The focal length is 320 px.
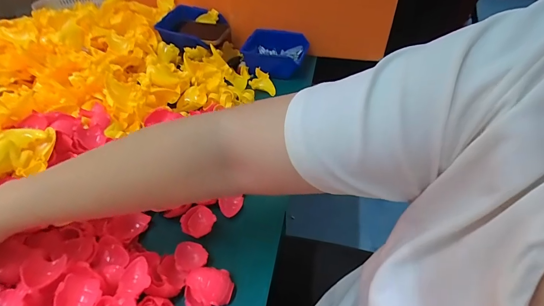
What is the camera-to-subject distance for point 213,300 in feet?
1.15

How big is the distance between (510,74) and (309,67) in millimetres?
599

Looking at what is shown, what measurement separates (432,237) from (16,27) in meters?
0.77

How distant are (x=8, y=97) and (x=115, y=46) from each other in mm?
219

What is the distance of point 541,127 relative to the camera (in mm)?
158

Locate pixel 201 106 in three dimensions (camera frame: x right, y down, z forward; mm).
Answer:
(-137, -90, 616)

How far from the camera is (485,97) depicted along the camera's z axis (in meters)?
0.18

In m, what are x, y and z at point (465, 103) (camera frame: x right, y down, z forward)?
(0.114, -0.029, 0.188)

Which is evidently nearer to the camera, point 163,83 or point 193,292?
point 193,292

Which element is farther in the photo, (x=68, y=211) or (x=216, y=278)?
(x=216, y=278)

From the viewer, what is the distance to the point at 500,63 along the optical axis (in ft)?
0.57

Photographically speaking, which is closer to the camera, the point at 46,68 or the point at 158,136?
the point at 158,136

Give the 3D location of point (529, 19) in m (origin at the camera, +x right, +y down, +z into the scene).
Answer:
(0.145, -0.075, 0.179)

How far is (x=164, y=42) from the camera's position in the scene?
73.7cm

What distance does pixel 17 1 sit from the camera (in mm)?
1059

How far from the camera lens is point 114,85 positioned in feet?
1.74

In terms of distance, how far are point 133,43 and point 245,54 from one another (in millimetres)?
243

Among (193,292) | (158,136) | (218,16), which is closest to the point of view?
(158,136)

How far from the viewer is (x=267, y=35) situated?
0.76 metres

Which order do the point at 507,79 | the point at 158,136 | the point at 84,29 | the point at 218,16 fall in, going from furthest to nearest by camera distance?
the point at 218,16 → the point at 84,29 → the point at 158,136 → the point at 507,79

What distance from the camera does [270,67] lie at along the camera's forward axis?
0.69 metres

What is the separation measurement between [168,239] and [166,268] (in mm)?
71

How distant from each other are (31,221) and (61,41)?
1.474ft
